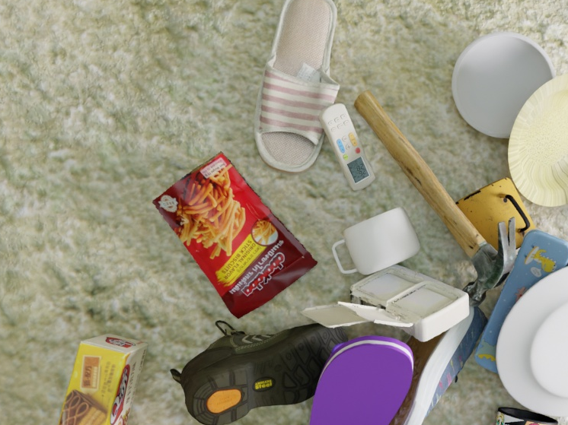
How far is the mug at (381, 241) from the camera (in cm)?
95.3
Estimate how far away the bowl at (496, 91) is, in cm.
99.4
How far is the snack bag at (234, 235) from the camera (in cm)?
97.5
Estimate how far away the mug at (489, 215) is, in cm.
94.6
